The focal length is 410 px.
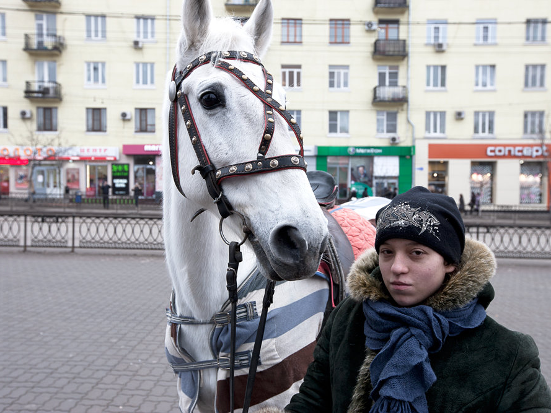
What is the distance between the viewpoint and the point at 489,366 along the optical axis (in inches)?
49.0

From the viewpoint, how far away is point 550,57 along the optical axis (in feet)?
91.4

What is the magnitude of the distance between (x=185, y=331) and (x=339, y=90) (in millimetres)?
28527

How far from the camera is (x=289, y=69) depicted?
93.6ft

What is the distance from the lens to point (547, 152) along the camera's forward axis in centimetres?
2632

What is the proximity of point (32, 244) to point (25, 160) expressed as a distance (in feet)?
66.8

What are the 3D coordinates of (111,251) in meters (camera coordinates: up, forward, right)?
(-1.34, 12.28, -4.83)

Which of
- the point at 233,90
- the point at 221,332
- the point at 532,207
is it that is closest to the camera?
the point at 233,90

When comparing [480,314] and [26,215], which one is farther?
[26,215]

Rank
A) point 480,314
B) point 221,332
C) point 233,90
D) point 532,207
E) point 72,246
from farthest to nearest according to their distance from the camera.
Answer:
point 532,207
point 72,246
point 221,332
point 233,90
point 480,314

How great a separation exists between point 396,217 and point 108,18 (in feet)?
104

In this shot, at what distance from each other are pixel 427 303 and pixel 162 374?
401 cm

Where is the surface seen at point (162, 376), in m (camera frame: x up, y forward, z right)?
(-1.88, 4.59, -1.25)

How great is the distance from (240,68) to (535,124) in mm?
32457

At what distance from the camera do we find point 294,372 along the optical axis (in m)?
2.06

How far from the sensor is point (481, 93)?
1110 inches

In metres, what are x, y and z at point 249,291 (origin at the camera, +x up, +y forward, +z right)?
(-0.42, 2.04, -0.13)

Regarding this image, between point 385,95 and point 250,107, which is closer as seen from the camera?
point 250,107

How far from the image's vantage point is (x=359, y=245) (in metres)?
2.81

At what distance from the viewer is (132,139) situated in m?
29.2

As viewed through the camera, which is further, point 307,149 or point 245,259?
point 307,149

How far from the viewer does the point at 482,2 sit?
2772 cm

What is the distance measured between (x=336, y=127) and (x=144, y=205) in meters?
14.1
